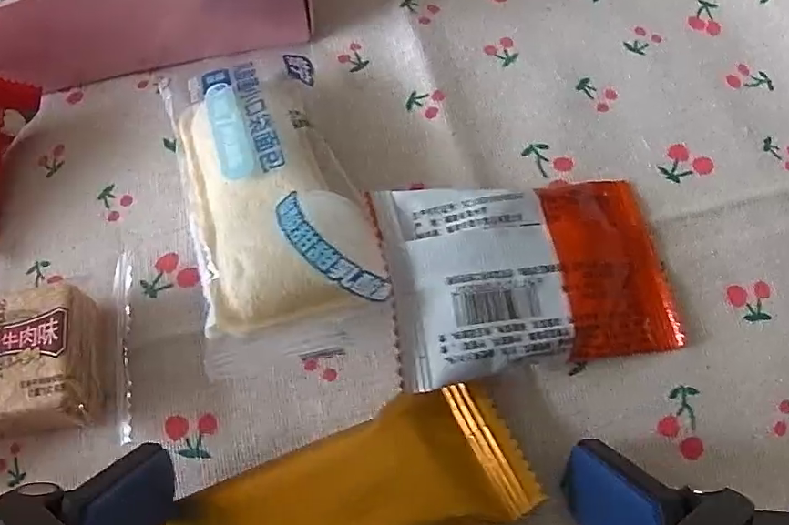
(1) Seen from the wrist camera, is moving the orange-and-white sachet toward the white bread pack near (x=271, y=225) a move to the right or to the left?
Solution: left
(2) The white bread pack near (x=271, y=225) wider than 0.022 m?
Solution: Yes.
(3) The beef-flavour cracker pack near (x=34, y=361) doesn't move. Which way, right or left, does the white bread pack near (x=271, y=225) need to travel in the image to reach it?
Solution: left
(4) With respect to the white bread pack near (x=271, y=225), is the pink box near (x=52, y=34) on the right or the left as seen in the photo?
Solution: left
